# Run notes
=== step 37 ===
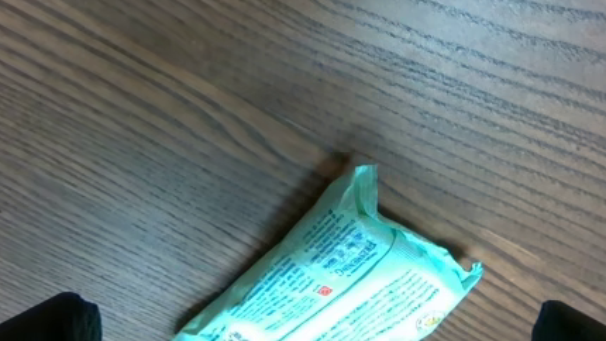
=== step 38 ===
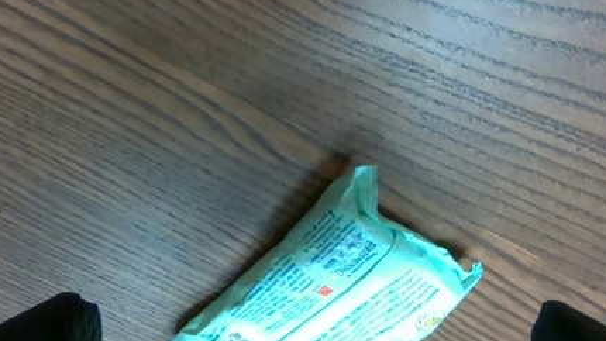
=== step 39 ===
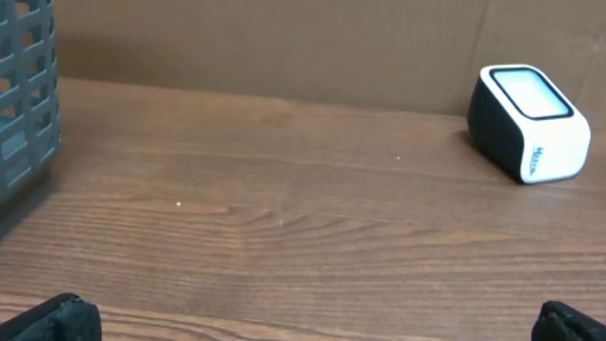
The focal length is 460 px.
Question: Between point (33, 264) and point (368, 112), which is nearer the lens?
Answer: point (33, 264)

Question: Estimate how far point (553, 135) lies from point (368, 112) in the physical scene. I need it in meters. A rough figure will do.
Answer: 0.23m

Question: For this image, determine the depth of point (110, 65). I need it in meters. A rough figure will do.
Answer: 0.65m

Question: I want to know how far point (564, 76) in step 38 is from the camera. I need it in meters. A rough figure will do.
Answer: 0.18m

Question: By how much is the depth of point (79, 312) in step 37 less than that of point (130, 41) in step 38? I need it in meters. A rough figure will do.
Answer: 0.08m

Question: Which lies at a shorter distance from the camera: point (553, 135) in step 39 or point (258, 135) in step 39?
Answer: point (553, 135) in step 39

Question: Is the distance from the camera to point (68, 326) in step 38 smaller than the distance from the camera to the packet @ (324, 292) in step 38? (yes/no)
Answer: yes

